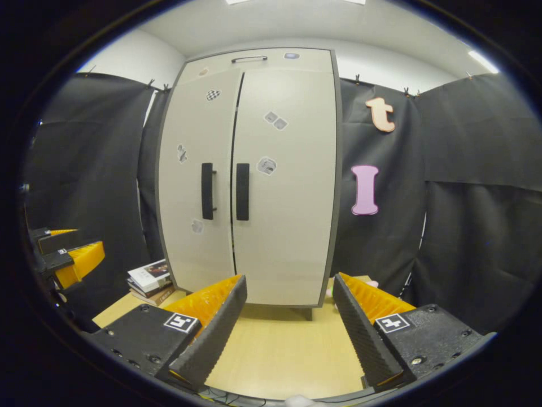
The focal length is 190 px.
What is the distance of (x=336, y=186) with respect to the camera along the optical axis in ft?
1.35

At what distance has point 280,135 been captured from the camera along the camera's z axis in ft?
1.27

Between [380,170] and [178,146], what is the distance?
0.97m

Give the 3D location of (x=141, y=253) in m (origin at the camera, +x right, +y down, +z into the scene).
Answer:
(-0.951, 0.398, 1.020)

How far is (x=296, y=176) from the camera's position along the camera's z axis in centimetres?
40.6

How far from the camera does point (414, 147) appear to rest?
0.78m

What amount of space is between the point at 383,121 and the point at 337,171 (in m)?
0.80

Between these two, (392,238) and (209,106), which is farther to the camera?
(392,238)

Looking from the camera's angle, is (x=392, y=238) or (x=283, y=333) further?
(x=392, y=238)

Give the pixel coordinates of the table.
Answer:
[274,345]

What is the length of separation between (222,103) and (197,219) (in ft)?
1.13

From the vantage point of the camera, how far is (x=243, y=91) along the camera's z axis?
1.201 feet

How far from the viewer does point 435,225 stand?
72.5 centimetres

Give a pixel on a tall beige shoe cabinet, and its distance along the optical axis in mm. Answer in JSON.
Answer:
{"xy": [257, 181], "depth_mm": 408}

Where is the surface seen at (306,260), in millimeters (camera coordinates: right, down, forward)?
(91, 170, 445)

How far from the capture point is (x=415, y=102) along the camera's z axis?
69.3cm

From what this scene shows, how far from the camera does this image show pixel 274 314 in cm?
56.3

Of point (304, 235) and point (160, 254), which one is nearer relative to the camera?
point (304, 235)

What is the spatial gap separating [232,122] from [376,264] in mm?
1164
